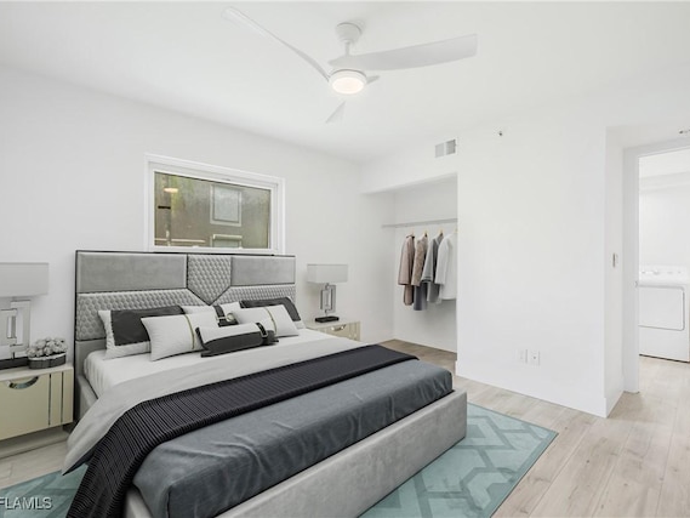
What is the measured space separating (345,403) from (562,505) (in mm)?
1175

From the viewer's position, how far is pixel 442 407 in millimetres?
2122

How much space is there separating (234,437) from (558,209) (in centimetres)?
289

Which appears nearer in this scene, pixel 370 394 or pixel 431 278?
pixel 370 394

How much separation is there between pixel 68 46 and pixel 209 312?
1.97m

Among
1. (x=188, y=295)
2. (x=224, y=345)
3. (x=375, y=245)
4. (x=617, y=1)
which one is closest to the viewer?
(x=617, y=1)

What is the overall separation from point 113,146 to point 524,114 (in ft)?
11.5

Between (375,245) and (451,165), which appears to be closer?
(451,165)

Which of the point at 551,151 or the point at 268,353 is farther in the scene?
the point at 551,151

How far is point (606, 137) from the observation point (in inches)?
105

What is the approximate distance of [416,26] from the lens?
2.00m

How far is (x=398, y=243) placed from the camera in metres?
5.17

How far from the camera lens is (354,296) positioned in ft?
15.5

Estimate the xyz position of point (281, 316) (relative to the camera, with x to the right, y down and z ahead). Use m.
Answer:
(-0.55, 0.50, 3.14)

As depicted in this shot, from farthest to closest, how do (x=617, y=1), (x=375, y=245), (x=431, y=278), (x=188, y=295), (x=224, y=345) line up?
(x=375, y=245)
(x=431, y=278)
(x=188, y=295)
(x=224, y=345)
(x=617, y=1)

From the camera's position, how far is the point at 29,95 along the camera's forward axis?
8.58 feet

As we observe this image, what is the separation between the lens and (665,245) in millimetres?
4522

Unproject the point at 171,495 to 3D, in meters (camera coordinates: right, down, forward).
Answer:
(-0.56, 0.76, 1.16)

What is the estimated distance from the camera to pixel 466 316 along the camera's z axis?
3.58 m

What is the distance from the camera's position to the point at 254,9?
193 centimetres

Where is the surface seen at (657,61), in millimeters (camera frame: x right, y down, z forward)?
(2092, -1321, 2300)

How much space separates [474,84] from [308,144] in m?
2.02

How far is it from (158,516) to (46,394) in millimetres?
1743
